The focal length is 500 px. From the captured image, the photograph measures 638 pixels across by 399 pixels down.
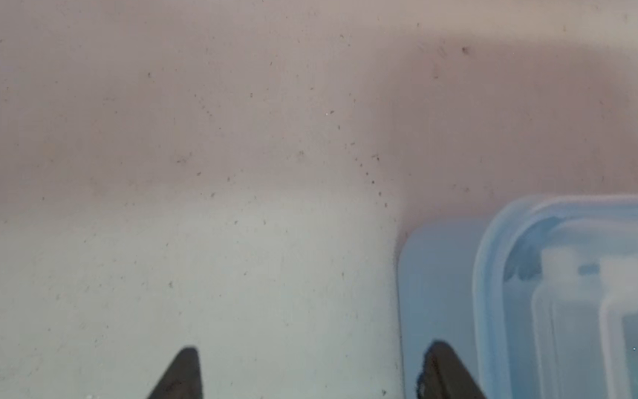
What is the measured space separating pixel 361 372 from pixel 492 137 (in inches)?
4.23

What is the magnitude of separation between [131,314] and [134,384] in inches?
0.84

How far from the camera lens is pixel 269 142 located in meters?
0.197

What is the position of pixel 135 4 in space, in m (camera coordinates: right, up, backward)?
(-0.072, 0.072, -0.184)

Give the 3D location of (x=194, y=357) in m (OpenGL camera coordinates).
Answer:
(-0.024, -0.027, -0.102)

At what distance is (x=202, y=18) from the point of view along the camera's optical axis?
19.1 centimetres

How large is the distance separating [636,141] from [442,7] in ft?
0.375

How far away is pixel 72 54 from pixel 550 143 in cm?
20.7

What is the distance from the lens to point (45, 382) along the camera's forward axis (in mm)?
177

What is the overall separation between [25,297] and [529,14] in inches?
9.34

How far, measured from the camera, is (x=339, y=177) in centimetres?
20.5

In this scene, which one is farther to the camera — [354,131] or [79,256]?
[354,131]

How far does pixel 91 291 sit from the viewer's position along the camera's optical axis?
18.0 centimetres

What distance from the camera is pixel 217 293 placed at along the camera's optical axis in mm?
192

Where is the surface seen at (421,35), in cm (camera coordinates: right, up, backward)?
(4.6, 6.9, -21.6)

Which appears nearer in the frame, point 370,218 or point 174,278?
point 174,278

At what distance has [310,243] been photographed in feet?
0.661

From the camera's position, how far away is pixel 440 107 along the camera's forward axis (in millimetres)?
217

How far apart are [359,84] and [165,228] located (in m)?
0.094

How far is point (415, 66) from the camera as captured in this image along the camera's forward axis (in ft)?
0.705
